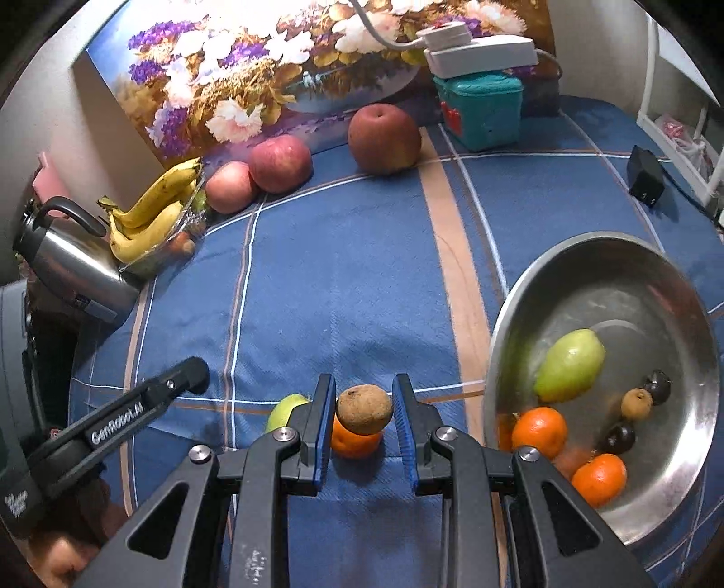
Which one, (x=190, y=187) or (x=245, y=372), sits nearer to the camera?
(x=245, y=372)

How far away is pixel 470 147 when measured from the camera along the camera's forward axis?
0.816ft

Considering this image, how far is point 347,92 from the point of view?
258 mm

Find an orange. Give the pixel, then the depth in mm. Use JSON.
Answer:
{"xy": [354, 441], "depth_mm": 154}

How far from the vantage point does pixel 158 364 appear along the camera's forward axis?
275 millimetres

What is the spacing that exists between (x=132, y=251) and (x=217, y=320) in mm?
205

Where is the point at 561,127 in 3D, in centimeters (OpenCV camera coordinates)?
(26.5, -24.2, 23.1)

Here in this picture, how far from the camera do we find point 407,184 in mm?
254

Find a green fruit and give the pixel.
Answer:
(290,409)

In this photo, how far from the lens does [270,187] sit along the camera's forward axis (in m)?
0.298

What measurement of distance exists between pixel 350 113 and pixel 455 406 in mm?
340

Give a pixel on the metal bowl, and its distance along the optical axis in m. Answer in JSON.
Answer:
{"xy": [588, 253], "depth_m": 0.151}

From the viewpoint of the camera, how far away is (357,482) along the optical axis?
0.167m

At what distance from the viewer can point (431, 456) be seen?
0.073 m

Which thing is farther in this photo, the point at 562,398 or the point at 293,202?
the point at 293,202

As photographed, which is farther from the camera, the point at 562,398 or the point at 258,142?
the point at 258,142

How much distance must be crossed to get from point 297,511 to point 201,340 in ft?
0.646

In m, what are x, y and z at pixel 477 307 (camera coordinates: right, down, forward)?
(0.084, -0.003, 0.188)

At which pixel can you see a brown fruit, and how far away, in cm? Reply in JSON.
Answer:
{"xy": [364, 409], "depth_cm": 11.4}

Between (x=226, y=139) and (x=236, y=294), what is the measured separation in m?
0.230

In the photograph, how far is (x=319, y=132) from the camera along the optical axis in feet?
1.000
